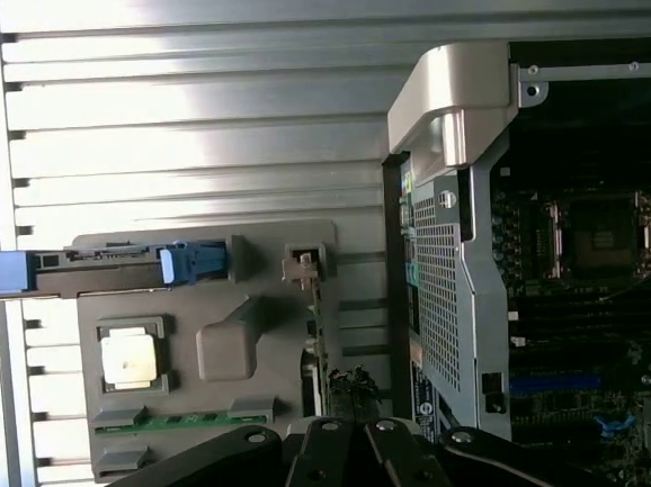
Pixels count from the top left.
### Tell me how far into the scene point (565, 260) sits, measured from the camera.
35.9 centimetres

### Tell me how far into the scene point (347, 68) sits, measured from the camera.
37.7 centimetres

### Tell me how far into the scene point (281, 57) sits, measured from the camera.
37.7 centimetres

### Tell me how far into the scene point (460, 95) sits, measured from the camera.
21.1 centimetres

### Tell me how far into the scene point (21, 377) sits, measured from the camera.
37.4 centimetres

